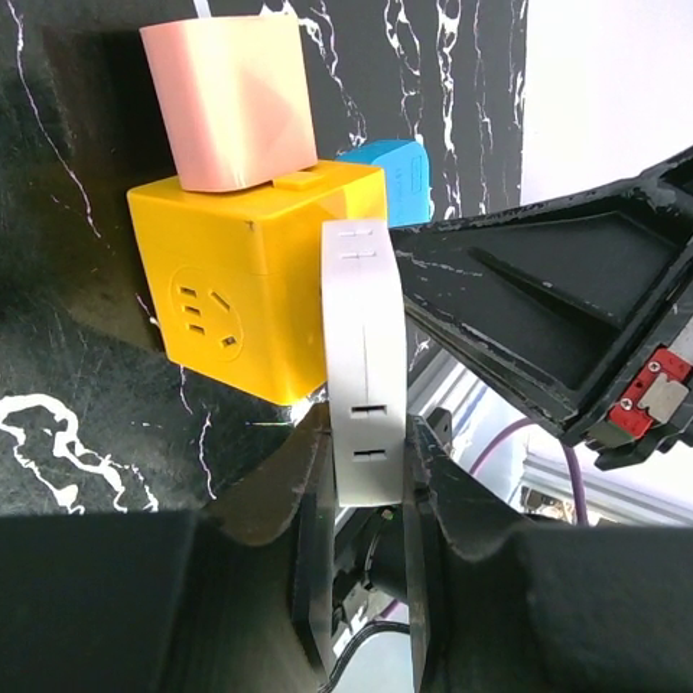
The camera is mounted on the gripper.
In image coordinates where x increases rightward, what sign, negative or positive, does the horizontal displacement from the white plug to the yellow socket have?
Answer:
negative
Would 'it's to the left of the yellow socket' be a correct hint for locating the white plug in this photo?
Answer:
no
